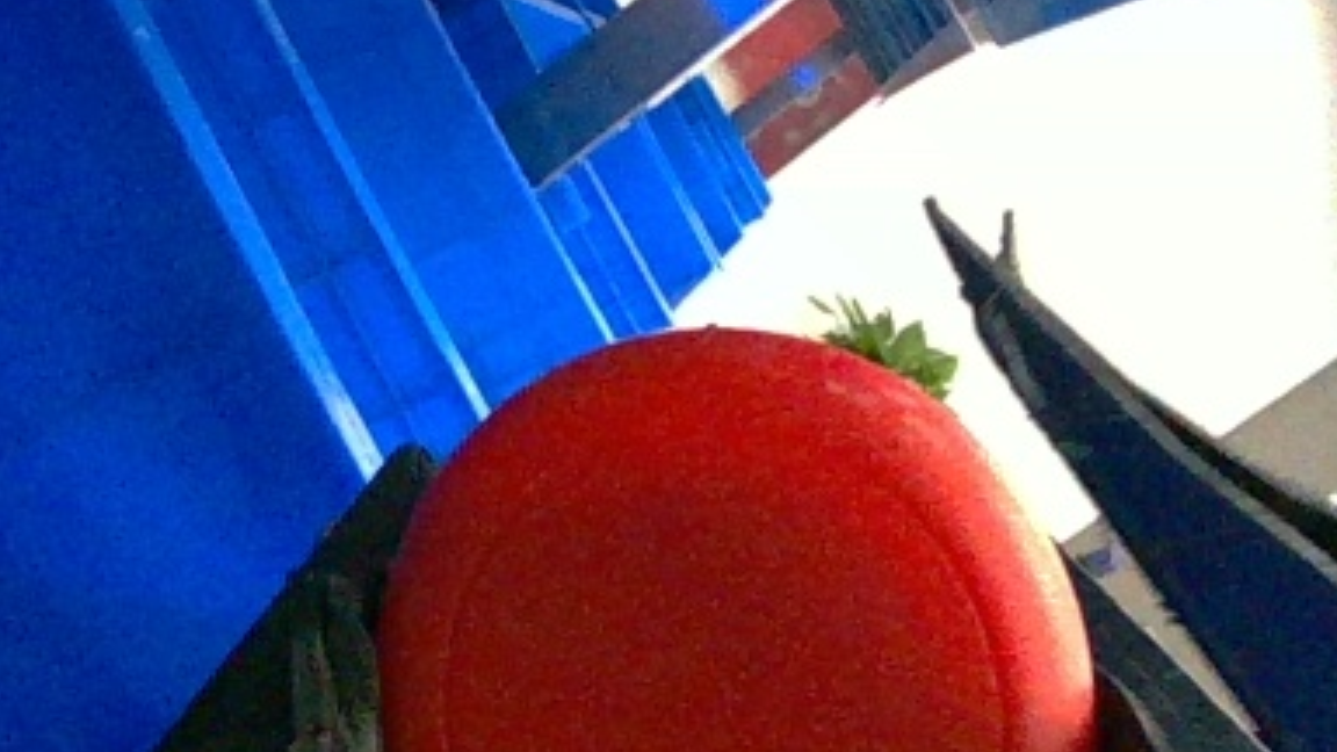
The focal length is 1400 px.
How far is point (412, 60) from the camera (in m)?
0.87
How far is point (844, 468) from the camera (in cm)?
7.3
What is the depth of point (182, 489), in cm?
40.7
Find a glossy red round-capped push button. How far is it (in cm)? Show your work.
Position in the image: (732, 677)
Edges: (381, 668), (1091, 668)
Apparent size = 1091 − 381 = 710 px
True size ≈ 3.8 cm
Depth = focal length × true size / apparent size = 1400 × 3.8 / 710 = 7.5 cm
